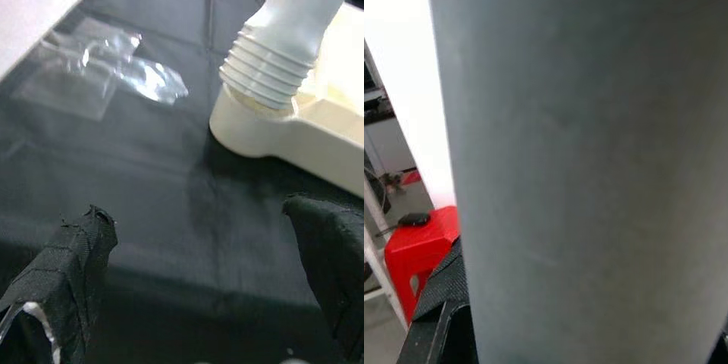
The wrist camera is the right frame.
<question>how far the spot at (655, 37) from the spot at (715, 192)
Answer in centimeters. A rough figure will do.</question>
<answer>2 cm</answer>
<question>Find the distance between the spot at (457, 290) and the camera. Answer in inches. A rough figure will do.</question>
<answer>3 in</answer>
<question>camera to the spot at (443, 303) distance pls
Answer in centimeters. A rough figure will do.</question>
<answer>7 cm</answer>
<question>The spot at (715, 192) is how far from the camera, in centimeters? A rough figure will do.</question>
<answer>4 cm</answer>
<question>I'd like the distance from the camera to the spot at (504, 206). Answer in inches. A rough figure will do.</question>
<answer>2 in</answer>
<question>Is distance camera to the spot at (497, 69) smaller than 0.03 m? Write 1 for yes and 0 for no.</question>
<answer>0</answer>
